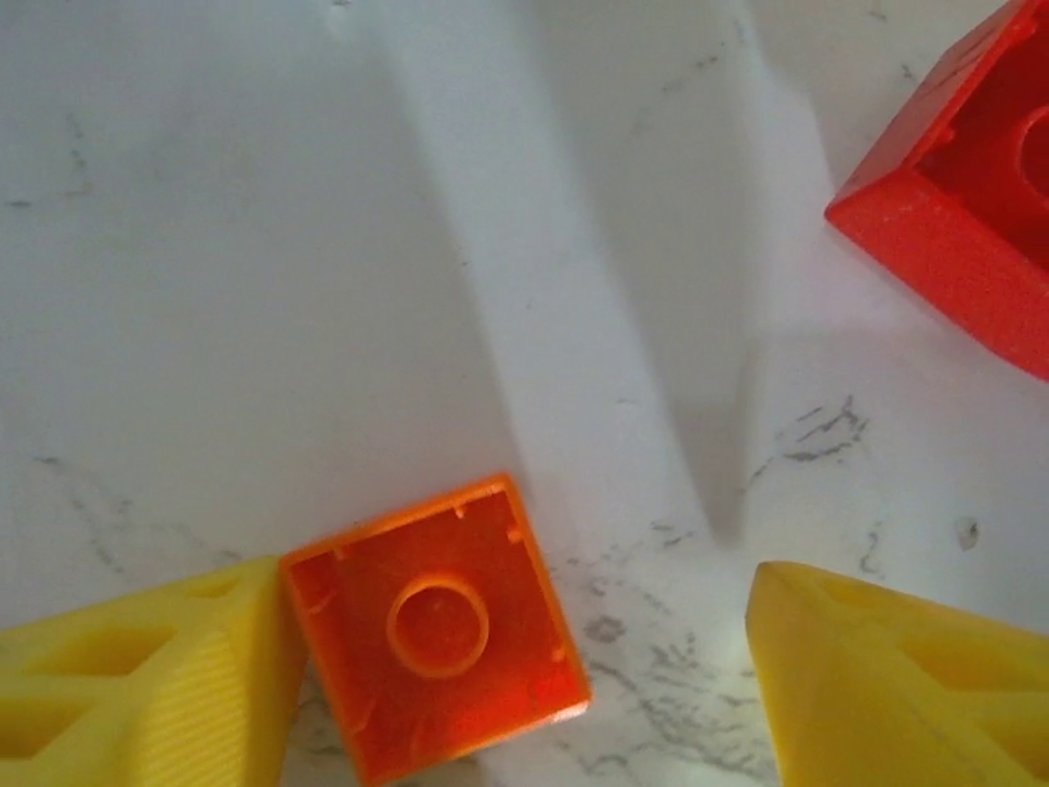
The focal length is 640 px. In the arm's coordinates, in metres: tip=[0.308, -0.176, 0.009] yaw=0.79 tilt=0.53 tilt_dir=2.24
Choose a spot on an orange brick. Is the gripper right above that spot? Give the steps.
Orange brick: pixel (441, 632)
Going straight down, the gripper lands at: (528, 590)
Offset right in the image ≈ -0.012 m
Offset up in the image ≈ -0.003 m
Image right, in the arm's axes = (cos(yaw), sin(yaw)) = (cos(0.79), sin(0.79)) = (0.704, 0.710)
Image up, in the arm's axes = (-sin(yaw), cos(yaw)) = (-0.710, 0.704)
Move = offset right * image right + offset up * image up = -0.012 * (0.704, 0.710) + (-0.003) * (-0.710, 0.704) = (-0.006, -0.011) m
Goal = tip + move = (0.308, -0.176) + (-0.006, -0.011) = (0.302, -0.187) m
Distance to move = sqrt((-0.006)^2 + (-0.011)^2) = 0.013 m
Lined up (within 0.02 m)? 0.013 < 0.02, so yes
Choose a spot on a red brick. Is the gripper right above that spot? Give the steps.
Red brick: pixel (966, 197)
Going straight down, the gripper lands at: (528, 590)
Offset right in the image ≈ 0.050 m
Offset up in the image ≈ 0.053 m
Image right, in the arm's axes = (cos(yaw), sin(yaw)) = (cos(0.79), sin(0.79)) = (0.704, 0.710)
Image up, in the arm's axes = (-sin(yaw), cos(yaw)) = (-0.710, 0.704)
Move = offset right * image right + offset up * image up = 0.050 * (0.704, 0.710) + 0.053 * (-0.710, 0.704) = (-0.002, 0.073) m
Goal = tip + move = (0.308, -0.176) + (-0.002, 0.073) = (0.306, -0.103) m
Distance to move = sqrt((-0.002)^2 + 0.073^2) = 0.073 m
Lined up (within 0.02 m)? 0.073 >= 0.02, so no
